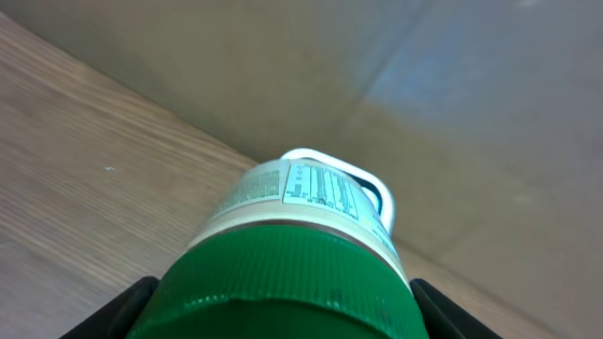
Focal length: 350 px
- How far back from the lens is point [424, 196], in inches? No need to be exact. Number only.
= 12
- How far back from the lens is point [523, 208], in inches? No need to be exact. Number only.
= 11
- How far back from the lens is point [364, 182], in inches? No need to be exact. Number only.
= 9
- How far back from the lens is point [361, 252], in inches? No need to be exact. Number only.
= 3
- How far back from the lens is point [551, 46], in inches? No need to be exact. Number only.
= 8
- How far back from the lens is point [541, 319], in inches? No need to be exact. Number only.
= 13
